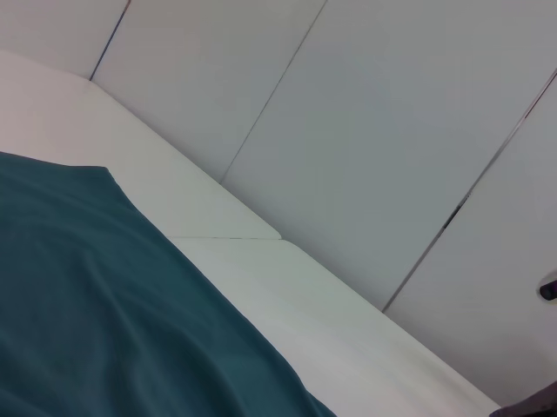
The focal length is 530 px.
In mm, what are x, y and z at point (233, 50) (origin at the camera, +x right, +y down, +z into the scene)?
(-74, -305, 1001)

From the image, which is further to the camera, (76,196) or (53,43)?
(53,43)

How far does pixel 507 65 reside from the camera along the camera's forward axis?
2.560ft

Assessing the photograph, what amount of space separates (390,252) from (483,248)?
0.138 metres

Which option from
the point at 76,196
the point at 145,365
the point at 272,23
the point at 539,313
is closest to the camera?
the point at 145,365

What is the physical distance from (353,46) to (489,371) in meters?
0.553

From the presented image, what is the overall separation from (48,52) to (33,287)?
78.1 cm

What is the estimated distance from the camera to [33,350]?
13.17 inches

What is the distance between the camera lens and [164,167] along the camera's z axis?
882mm

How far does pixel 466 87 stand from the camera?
2.645ft

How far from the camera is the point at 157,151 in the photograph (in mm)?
942

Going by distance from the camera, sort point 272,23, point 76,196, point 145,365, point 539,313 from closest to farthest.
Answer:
point 145,365 < point 76,196 < point 539,313 < point 272,23

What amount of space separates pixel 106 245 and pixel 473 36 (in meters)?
0.620

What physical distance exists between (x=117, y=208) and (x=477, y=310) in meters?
0.533

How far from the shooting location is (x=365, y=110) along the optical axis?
2.886ft

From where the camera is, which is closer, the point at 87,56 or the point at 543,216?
the point at 543,216

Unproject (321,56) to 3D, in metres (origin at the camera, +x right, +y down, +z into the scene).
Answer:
(0.084, -0.269, 0.919)

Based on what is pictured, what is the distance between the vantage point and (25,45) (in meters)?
0.992

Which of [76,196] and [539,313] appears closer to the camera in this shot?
[76,196]

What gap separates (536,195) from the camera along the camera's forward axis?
29.92 inches

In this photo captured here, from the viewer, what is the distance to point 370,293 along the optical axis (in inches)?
33.94

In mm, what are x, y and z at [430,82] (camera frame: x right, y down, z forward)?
(245, -204, 832)

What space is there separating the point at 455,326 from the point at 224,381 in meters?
0.515
